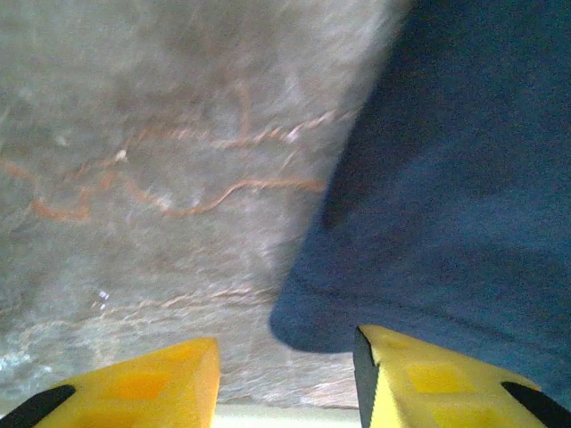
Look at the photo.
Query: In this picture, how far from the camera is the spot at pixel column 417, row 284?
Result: 12.9 centimeters
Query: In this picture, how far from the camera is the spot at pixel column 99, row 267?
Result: 10.5 centimeters
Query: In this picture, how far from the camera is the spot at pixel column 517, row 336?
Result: 14.6 centimeters
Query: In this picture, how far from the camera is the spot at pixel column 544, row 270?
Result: 13.0 centimeters
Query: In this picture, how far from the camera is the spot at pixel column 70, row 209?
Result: 9.4 centimeters
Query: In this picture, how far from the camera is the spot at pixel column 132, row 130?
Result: 8.6 centimeters
